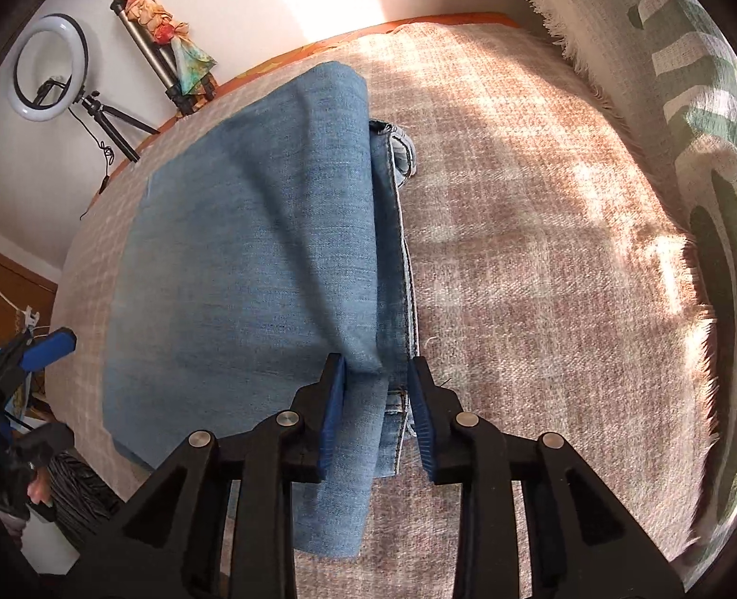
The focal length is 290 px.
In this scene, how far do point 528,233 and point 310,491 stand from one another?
16.2 centimetres

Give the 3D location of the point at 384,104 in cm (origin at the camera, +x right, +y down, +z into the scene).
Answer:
(1.3, -16.6, 21.0)

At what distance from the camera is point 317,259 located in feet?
0.40

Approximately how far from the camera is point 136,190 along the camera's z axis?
344 millimetres

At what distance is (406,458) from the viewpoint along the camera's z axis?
0.12m

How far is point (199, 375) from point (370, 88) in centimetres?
27.5

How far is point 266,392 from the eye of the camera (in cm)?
12.5

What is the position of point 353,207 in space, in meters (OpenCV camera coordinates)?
(-0.006, -0.040, 0.122)

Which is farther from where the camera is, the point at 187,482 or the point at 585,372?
the point at 585,372

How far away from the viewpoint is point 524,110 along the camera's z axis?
0.550ft

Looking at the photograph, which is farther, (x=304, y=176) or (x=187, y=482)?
(x=304, y=176)

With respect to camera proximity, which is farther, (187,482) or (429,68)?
(429,68)

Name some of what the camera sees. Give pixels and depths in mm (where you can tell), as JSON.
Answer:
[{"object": "pants", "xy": [258, 256], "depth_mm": 141}, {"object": "tripod", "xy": [111, 127]}]

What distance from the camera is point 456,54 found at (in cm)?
21.4

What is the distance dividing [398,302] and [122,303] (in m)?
0.23

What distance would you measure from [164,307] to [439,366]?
175 mm

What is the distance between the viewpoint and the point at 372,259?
12.5cm

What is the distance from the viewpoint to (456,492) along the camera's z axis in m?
0.11
